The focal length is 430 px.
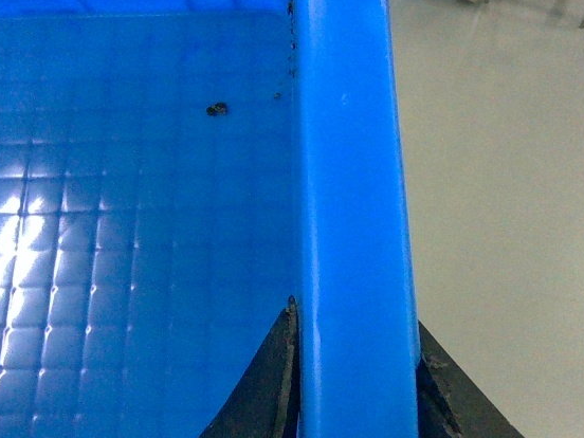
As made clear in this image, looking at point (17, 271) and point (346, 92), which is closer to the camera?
point (346, 92)

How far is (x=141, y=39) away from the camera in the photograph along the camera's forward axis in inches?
10.22

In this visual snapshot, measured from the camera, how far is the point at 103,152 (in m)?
0.24

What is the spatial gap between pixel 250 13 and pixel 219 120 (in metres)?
0.07

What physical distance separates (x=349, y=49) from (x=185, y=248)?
0.550 feet

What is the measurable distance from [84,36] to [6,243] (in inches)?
5.24

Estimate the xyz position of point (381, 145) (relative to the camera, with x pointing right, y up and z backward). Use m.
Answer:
(0.016, 0.013, -0.074)

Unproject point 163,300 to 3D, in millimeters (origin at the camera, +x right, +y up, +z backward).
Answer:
(-66, -42, -218)

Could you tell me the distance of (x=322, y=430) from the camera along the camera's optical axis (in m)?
0.07

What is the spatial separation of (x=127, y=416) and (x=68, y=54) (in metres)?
0.21

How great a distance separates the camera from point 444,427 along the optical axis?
2.58 inches

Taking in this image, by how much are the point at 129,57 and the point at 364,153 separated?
23.1cm

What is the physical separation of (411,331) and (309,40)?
0.181ft

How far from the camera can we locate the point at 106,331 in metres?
0.22

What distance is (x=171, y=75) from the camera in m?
0.25

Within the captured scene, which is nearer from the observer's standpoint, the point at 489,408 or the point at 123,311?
the point at 489,408

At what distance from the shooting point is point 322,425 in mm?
68

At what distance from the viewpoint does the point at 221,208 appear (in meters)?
0.23

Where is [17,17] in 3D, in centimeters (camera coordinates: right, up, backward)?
(-17.3, 12.7, -26.8)

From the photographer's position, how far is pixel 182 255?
224mm

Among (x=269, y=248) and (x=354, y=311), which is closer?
(x=354, y=311)
